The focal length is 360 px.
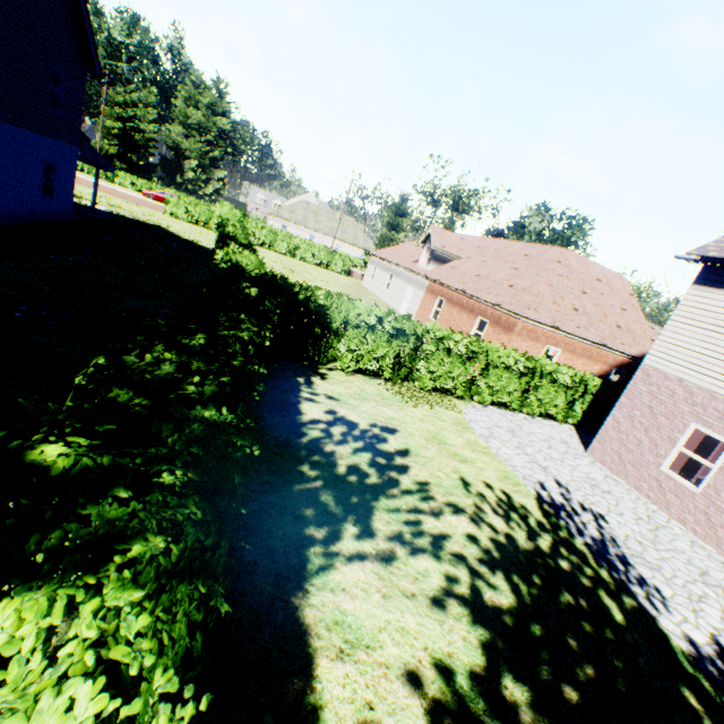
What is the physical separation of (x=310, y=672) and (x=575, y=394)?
1443cm

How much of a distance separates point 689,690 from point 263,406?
798 cm

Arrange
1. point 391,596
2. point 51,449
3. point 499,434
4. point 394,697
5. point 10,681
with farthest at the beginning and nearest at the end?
point 499,434 > point 391,596 > point 394,697 > point 51,449 > point 10,681

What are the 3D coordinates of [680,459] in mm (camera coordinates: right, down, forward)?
(12302, 3780, 13984)

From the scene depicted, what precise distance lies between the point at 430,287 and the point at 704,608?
69.9 feet

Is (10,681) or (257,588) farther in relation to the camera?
(257,588)

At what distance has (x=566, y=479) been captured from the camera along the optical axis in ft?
32.7

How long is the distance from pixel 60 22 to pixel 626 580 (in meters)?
24.8

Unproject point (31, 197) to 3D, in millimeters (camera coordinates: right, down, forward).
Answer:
(-13540, -6735, 14812)

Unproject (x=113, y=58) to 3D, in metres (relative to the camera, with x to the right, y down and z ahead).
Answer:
(-46.86, -57.32, 68.31)

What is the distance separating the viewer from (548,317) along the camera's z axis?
57.1ft

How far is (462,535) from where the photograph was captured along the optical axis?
6188 mm

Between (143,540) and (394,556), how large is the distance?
4226 millimetres

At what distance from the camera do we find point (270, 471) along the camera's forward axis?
601 cm

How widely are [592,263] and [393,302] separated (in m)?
14.4

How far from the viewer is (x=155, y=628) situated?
167 centimetres

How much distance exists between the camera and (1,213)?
43.8 ft

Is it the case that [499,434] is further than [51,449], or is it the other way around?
[499,434]

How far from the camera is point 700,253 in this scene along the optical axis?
1063 centimetres

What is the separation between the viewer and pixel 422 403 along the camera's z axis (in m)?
11.4

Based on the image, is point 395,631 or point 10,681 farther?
point 395,631

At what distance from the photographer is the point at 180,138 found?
73250 mm

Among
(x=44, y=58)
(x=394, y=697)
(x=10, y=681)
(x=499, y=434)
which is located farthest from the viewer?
(x=44, y=58)
